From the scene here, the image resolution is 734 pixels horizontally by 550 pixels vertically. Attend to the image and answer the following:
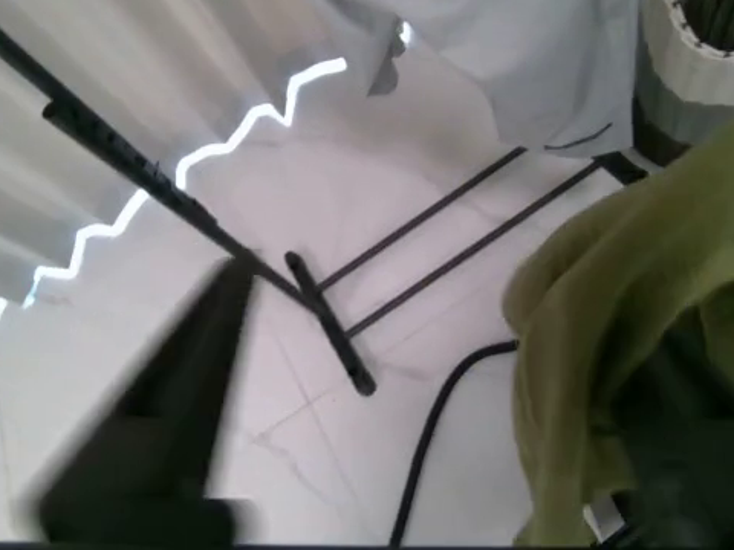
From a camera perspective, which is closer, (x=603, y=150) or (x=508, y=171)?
(x=603, y=150)

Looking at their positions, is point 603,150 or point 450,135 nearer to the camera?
point 603,150

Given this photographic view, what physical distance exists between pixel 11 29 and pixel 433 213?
0.987 metres

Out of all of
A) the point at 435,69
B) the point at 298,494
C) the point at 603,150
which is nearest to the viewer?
the point at 603,150

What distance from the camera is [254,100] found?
1.459 metres

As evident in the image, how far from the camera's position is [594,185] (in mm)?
1104

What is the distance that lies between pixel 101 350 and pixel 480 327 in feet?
3.299

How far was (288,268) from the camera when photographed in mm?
1265

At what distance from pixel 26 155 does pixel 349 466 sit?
1083mm

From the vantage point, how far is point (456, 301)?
1.098 metres

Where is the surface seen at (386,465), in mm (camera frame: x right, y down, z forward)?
(40, 387, 1006)

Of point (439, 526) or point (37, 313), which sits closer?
point (439, 526)

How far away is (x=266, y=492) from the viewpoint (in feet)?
3.451

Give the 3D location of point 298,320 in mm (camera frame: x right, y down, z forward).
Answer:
(-161, 109, 1195)

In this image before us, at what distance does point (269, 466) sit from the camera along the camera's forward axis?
1.073 metres

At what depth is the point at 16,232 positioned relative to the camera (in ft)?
4.409

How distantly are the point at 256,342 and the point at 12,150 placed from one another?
2.468 ft

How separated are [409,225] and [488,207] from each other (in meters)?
0.191

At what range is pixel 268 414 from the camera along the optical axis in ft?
3.685

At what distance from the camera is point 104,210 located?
1478 millimetres

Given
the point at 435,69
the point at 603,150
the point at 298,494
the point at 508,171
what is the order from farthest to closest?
1. the point at 435,69
2. the point at 508,171
3. the point at 298,494
4. the point at 603,150

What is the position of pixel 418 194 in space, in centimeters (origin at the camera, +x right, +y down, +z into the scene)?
(12.8, -19.8, 123.5)

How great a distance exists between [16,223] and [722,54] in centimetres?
157.6
